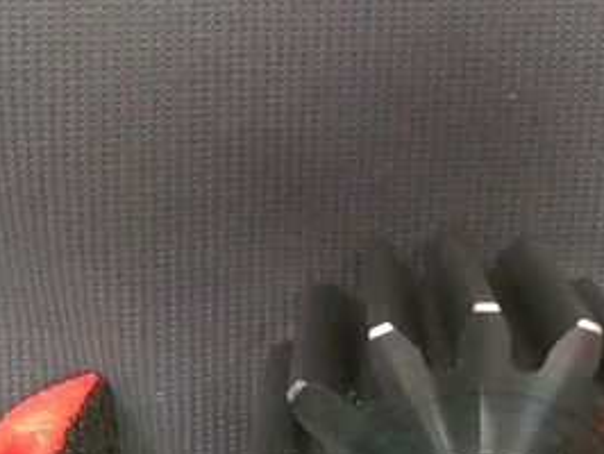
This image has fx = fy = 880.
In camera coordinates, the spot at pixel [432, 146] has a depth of 90 mm.
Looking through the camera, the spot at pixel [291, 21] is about 87 mm away.
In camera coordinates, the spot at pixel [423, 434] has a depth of 75 mm.
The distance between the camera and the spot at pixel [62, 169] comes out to 92 mm.
